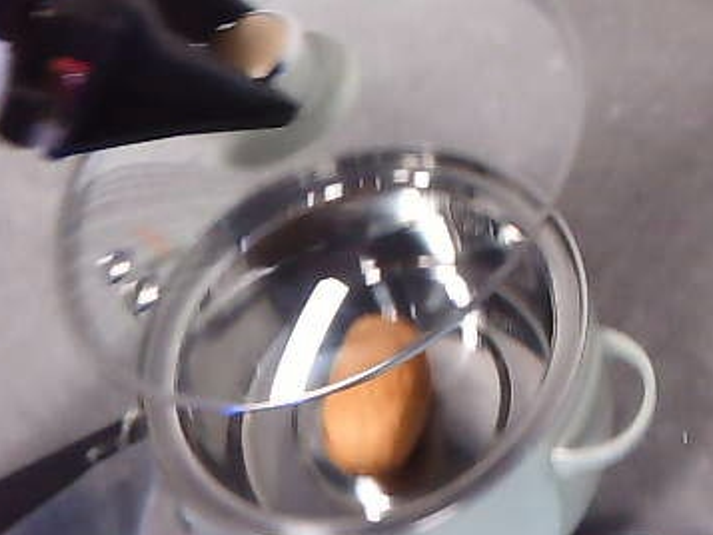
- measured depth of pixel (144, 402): 0.46 meters
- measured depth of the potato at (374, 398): 0.47 meters
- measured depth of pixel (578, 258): 0.44 meters
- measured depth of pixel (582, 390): 0.42 meters
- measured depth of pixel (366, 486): 0.50 meters
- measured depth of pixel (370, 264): 0.55 meters
